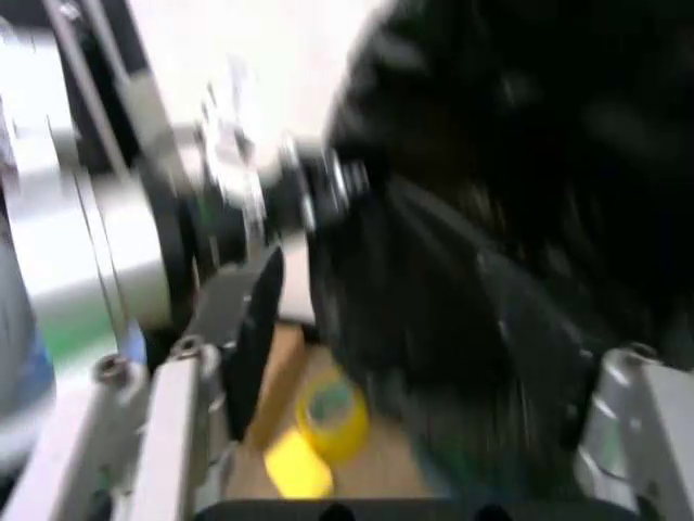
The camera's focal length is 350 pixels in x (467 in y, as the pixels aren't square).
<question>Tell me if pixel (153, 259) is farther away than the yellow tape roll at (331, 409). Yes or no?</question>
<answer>no</answer>
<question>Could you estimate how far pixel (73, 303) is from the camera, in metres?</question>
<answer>Pixel (73, 303) sits about 0.171 metres away.</answer>
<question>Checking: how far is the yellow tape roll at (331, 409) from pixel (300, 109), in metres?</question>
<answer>I'd say 0.396 metres.</answer>
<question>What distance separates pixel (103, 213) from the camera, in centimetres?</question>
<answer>The camera is 18.6 centimetres from pixel (103, 213).</answer>
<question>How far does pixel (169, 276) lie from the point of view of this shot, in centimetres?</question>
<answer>Pixel (169, 276) sits about 19.5 centimetres away.</answer>
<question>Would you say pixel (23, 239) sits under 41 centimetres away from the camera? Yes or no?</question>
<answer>yes</answer>
